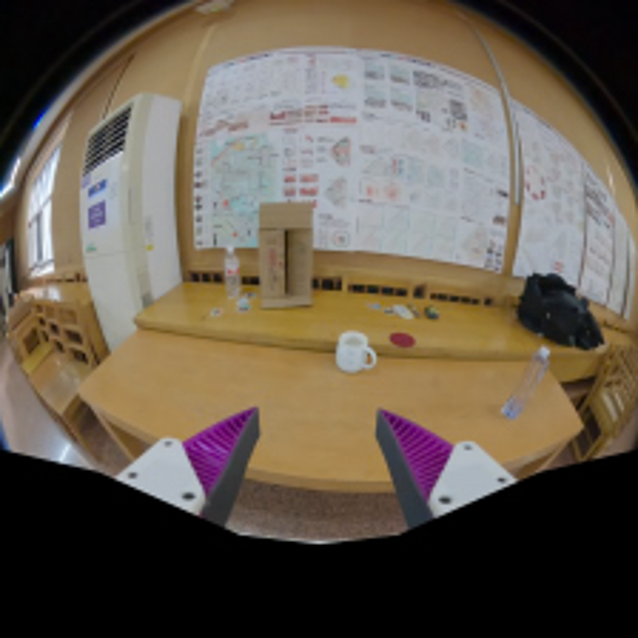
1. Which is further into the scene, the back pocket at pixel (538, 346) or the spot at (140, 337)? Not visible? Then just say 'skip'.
skip
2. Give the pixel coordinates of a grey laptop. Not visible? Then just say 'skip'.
skip
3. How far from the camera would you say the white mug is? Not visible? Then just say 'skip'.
685 mm or so.
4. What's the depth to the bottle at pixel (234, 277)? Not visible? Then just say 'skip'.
1028 mm from the camera.
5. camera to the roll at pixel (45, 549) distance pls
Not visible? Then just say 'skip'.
skip
